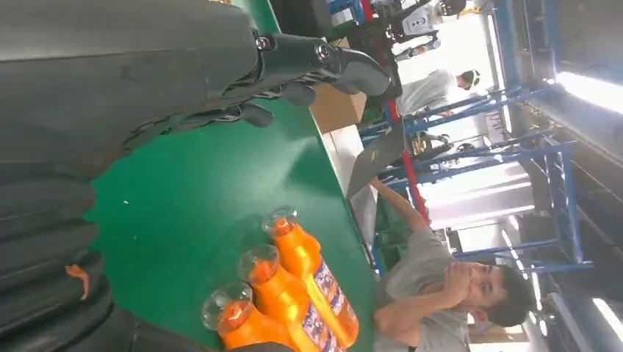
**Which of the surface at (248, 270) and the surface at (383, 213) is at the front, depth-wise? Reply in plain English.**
From the camera's viewpoint, the closer of the surface at (248, 270) and the surface at (383, 213) is the surface at (248, 270).

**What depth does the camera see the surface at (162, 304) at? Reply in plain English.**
The distance from the camera to the surface at (162, 304) comes out to 12.5 inches.

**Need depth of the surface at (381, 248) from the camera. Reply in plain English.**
The surface at (381, 248) appears at a camera distance of 132.3 inches.

